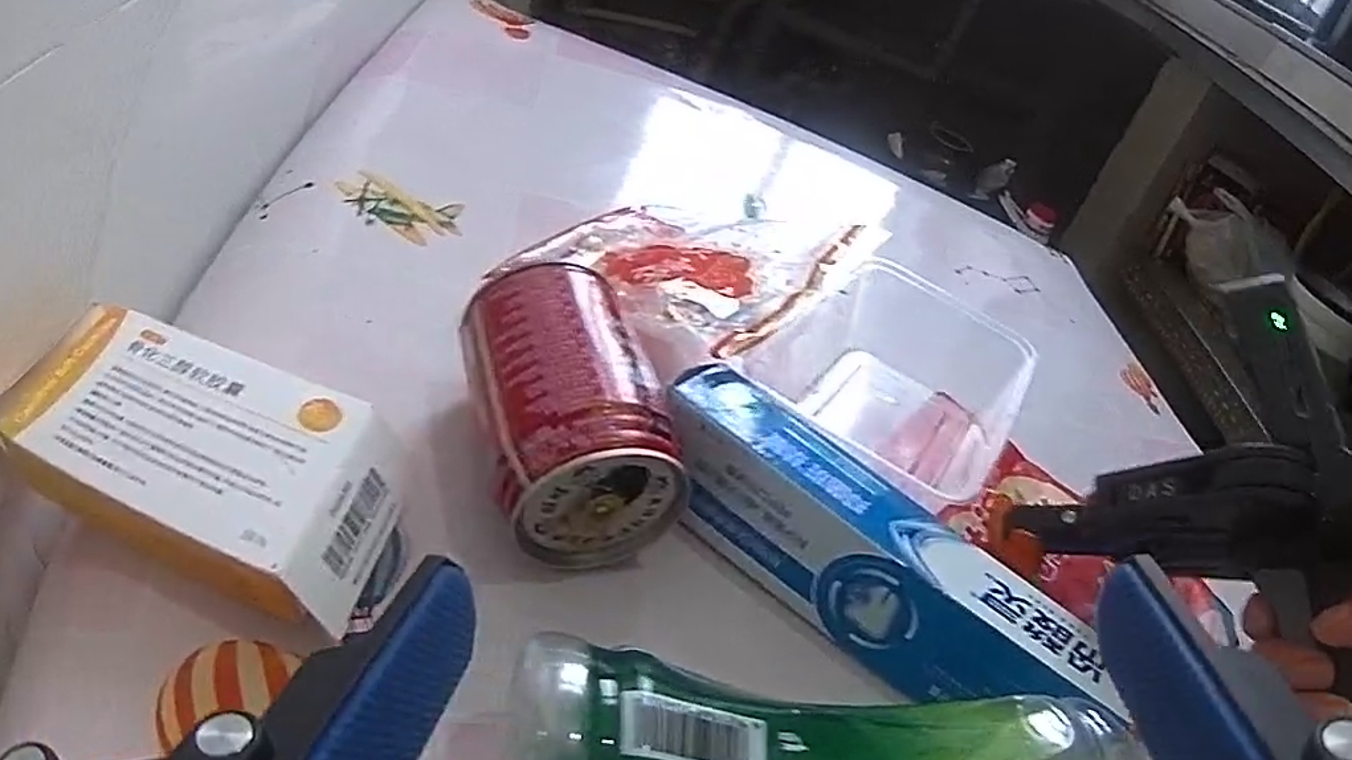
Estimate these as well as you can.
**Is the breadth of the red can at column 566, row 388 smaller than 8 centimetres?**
Yes.

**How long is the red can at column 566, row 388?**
Around 10.6 centimetres.

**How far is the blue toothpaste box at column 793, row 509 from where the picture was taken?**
Around 27.6 centimetres.

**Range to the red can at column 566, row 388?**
Around 24.3 centimetres.

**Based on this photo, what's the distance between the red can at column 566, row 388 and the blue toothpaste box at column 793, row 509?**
Around 8.8 centimetres.

